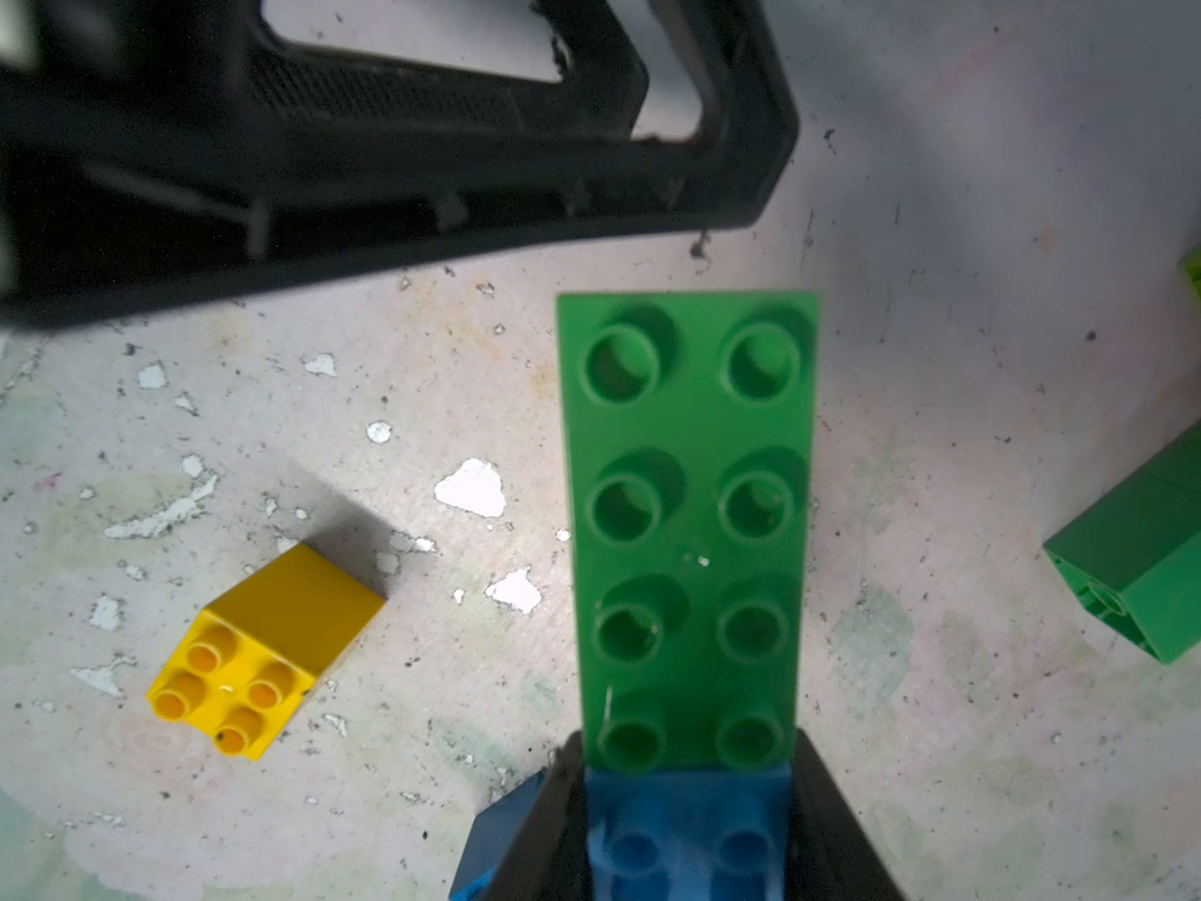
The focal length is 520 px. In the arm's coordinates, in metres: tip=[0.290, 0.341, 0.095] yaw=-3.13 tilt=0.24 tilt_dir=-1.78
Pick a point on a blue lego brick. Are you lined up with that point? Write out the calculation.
Blue lego brick: pixel (685, 838)
Spot straight below the gripper: (678, 753)
Offset right in the picture: about 0.000 m
Offset up in the picture: about 0.002 m
Picture right, in the arm's axes = (cos(yaw), sin(yaw)) = (cos(-3.13), sin(-3.13)) = (-1.000, -0.012)
Picture up, in the arm's axes = (-sin(yaw), cos(yaw)) = (0.012, -1.000)
Move = offset right * picture right + offset up * picture up = 0.000 * (-1.000, -0.012) + 0.002 * (0.012, -1.000) = (0.000, -0.002) m
New position = tip + move = (0.290, 0.341) + (0.000, -0.002) = (0.290, 0.339) m
Length of the move = sqrt(0.000^2 + (-0.002)^2) = 0.002 m
Lined up (within 0.02 m)? 0.002 < 0.02, so yes
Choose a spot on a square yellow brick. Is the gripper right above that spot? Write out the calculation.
Square yellow brick: pixel (258, 648)
Spot straight below the gripper: (678, 753)
Offset right in the picture: about -0.106 m
Offset up in the picture: about -0.005 m (as if seen from straight overhead; perspective puts the point's pixel above the landing spot)
Picture right, in the arm's axes = (cos(yaw), sin(yaw)) = (cos(-3.13), sin(-3.13)) = (-1.000, -0.012)
Picture up, in the arm's axes = (-sin(yaw), cos(yaw)) = (0.012, -1.000)
Move = offset right * picture right + offset up * picture up = -0.106 * (-1.000, -0.012) + (-0.005) * (0.012, -1.000) = (0.106, 0.006) m
New position = tip + move = (0.290, 0.341) + (0.106, 0.006) = (0.396, 0.347) m
Length of the move = sqrt(0.106^2 + 0.006^2) = 0.106 m
Lined up (within 0.02 m)? 0.106 >= 0.02, so no
